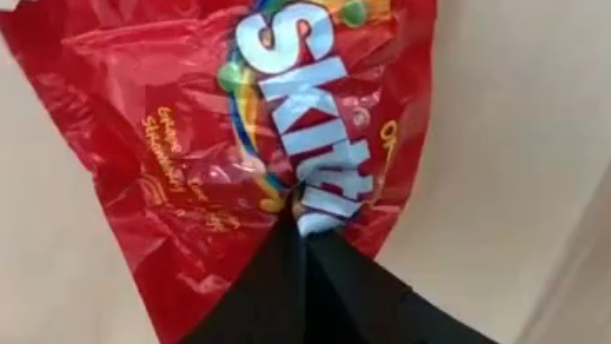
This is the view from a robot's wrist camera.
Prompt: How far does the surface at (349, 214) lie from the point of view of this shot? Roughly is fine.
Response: Approx. 105 mm

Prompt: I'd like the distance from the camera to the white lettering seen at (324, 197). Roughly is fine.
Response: Approx. 104 mm

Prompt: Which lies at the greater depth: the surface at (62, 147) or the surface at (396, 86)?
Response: The surface at (62, 147)

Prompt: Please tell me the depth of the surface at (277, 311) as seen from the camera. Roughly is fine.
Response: Approx. 70 mm

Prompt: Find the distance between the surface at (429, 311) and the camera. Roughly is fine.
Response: Approx. 72 mm

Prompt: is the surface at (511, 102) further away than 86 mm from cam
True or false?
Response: True

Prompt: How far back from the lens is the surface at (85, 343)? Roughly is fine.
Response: Approx. 146 mm

